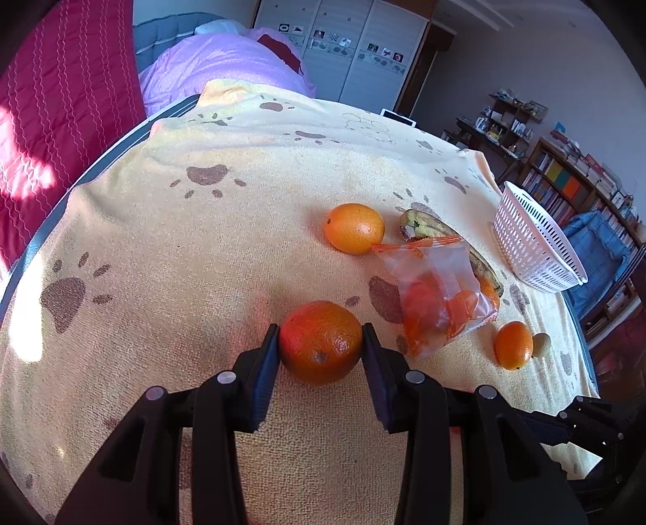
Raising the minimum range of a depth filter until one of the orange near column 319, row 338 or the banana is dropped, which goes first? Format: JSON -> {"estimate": "the orange"}
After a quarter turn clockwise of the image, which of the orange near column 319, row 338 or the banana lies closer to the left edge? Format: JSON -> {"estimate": "the orange"}
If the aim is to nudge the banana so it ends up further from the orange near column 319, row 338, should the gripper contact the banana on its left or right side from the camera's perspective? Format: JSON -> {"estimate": "left"}
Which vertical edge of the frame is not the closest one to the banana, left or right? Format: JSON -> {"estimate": "left"}
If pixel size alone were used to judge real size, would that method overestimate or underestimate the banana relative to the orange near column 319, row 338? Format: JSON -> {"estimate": "underestimate"}
